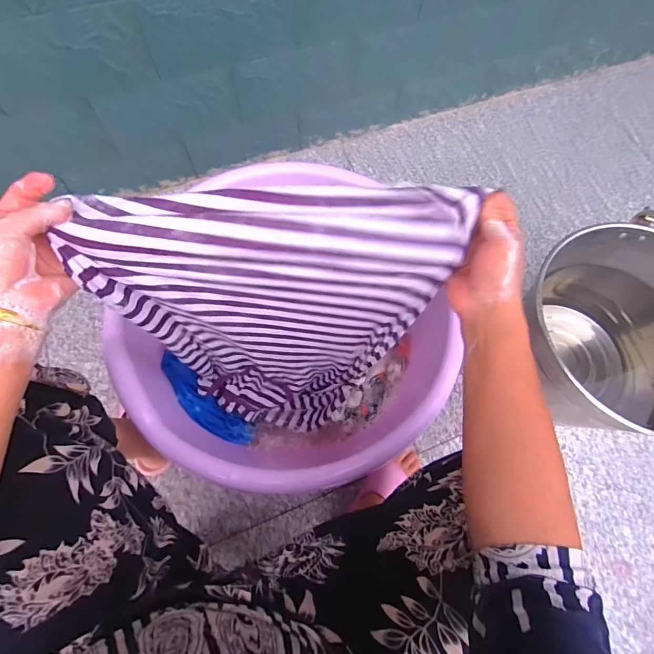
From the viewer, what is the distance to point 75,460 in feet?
1.30

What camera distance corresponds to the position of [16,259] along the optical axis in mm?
269

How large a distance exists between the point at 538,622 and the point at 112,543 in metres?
0.39

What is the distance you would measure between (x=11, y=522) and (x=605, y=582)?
0.88m

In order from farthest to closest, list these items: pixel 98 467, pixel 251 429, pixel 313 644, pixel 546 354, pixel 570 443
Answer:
pixel 570 443 > pixel 251 429 > pixel 546 354 > pixel 98 467 > pixel 313 644

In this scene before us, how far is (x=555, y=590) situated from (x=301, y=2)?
34.96 inches

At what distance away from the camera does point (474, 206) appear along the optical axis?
1.090 ft

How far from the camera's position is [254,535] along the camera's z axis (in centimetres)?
66.0

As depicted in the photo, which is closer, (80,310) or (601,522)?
(601,522)

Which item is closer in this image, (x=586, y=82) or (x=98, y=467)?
(x=98, y=467)

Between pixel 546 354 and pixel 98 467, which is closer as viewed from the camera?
pixel 98 467

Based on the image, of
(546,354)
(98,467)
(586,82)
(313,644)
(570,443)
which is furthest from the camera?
(586,82)

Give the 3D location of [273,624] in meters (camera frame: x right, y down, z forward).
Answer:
(-0.049, 0.271, 0.338)

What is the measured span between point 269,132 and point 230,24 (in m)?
0.23

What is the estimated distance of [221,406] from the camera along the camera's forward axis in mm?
646

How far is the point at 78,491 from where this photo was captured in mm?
381

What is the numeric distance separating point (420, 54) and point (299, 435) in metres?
0.88

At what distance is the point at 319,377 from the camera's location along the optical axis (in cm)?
63.0

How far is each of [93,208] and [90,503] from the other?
299mm

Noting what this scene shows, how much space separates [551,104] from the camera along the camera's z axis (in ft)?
3.42

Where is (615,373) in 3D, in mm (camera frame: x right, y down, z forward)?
(532, 85, 687)

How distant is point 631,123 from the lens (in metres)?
1.02

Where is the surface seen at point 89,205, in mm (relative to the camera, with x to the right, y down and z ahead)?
(-201, -102, 315)
